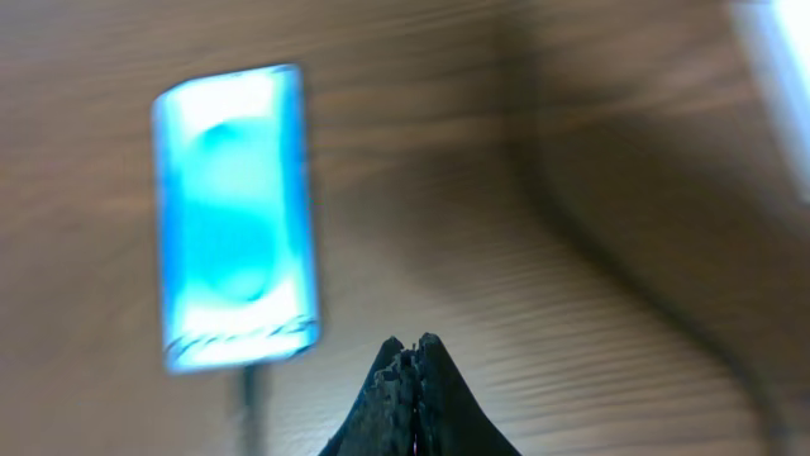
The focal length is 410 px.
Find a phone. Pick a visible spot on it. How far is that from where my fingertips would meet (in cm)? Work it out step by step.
Where the fingertips would meet: pixel (400, 377), depth ≈ 9.5 cm
Phone: pixel (234, 221), depth ≈ 22.1 cm
Forward = object depth - fingertip depth = 22.1 - 9.5 = 12.6 cm
Right of the fingertips ≈ -8.9 cm
Down from the fingertips ≈ -3.8 cm
Straight-line distance = √(forward² + right² + down²) = √(12.6² + (-8.9)² + (-3.8)²) = 15.9 cm
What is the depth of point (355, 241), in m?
0.220
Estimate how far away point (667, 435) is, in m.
0.193
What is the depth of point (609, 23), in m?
0.229
